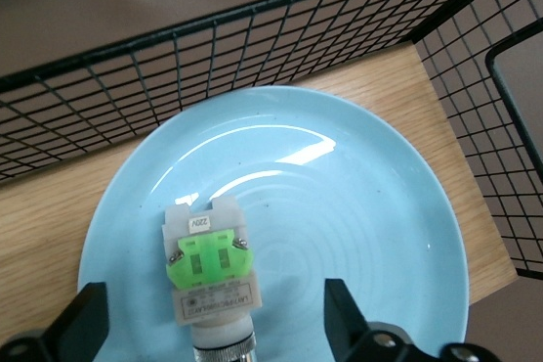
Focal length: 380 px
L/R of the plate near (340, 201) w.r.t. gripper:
right
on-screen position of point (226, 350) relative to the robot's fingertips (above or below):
below
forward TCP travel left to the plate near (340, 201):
45 mm
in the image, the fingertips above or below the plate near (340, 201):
below
